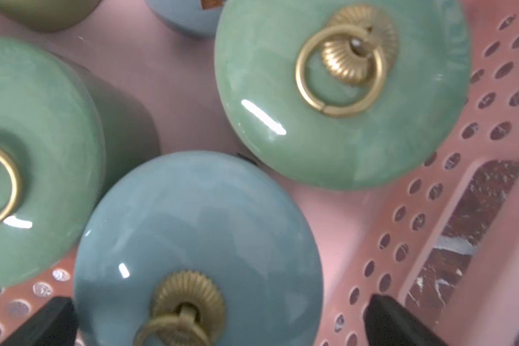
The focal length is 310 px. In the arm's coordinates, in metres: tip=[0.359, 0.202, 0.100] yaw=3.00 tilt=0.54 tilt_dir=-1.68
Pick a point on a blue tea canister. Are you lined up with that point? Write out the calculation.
Blue tea canister: at (196, 246)
Where the gripper would land: (221, 311)
Error right in the picture ≈ -0.007 m
Error up in the picture ≈ 0.020 m
Picture right, in the arm's axes = (cos(yaw), sin(yaw)) = (cos(3.00), sin(3.00)) = (-0.990, 0.141)
Picture up, in the arm's axes = (-sin(yaw), cos(yaw)) = (-0.141, -0.990)
Move = error right × picture right + error up × picture up = -0.007 × (-0.990, 0.141) + 0.020 × (-0.141, -0.990) = (0.004, -0.021) m
Target = tip + move = (0.359, 0.202) + (0.004, -0.021) = (0.363, 0.181) m
Distance to move = √(0.004² + (-0.021)²) = 0.021 m
Lined up (within 0.02 m)? 0.021 ≥ 0.02, so no
